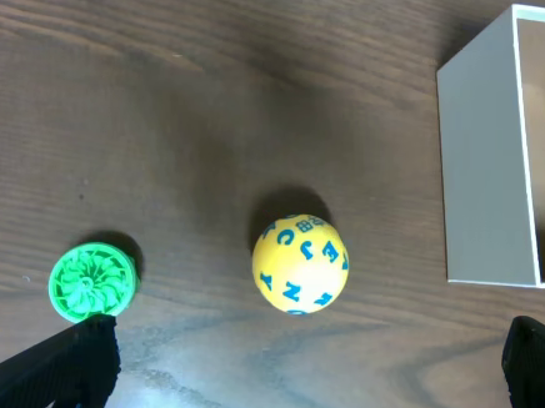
1. Measuring each object's horizontal distance from the right edge of the image, which is farther, the yellow ball at (300,261) or the green ribbed round toy at (93,283)?
the green ribbed round toy
2. Pushing it toward the image centre, which direction does the green ribbed round toy at (93,283) go: left or right?
right
